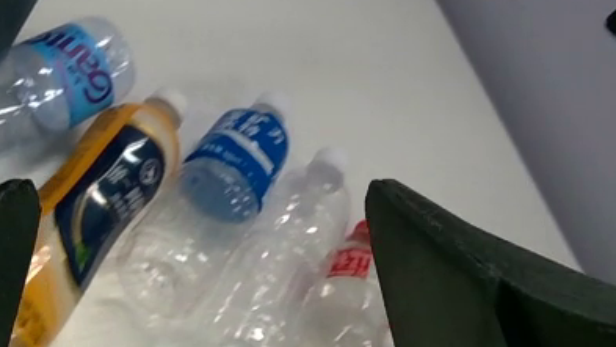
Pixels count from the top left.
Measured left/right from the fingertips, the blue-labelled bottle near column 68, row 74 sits 9.0 centimeters to the left.
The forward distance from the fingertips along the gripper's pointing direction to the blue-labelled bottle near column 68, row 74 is 18.2 centimeters.
